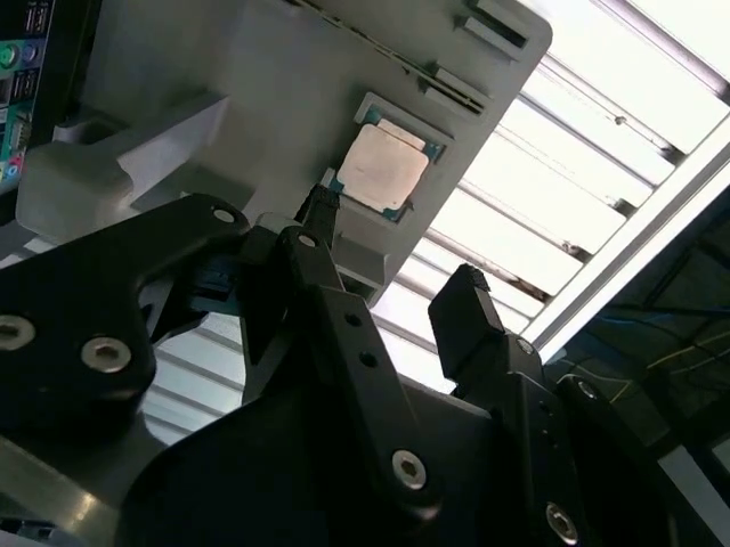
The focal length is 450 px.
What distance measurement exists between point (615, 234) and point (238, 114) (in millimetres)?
247

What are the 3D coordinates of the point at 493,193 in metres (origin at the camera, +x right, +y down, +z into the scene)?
(0.081, -0.048, 0.282)

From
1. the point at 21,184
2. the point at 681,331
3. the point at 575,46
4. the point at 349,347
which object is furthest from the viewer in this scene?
the point at 681,331

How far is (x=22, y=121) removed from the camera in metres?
0.242

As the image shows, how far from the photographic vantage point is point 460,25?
0.231 meters

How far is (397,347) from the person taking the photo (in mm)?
345

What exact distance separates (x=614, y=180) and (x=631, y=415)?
1465 millimetres

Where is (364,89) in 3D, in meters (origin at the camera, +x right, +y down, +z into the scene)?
(0.001, -0.100, 0.248)

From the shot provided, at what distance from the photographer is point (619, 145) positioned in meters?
0.266

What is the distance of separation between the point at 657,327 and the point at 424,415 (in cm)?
142.3

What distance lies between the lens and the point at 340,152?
0.872 ft

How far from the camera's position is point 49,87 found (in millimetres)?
242

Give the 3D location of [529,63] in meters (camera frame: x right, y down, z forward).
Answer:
(0.088, -0.110, 0.238)

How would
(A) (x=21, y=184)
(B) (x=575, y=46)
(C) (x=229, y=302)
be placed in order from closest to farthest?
1. (C) (x=229, y=302)
2. (A) (x=21, y=184)
3. (B) (x=575, y=46)

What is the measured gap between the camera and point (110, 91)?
9.96 inches

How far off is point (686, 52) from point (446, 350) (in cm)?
22.8

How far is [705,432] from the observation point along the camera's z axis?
3.656ft

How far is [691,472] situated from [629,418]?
241mm

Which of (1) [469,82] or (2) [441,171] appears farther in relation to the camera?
(2) [441,171]

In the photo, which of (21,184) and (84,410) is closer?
(84,410)

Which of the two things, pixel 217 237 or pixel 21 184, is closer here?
pixel 217 237

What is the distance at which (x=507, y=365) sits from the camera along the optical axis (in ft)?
0.364
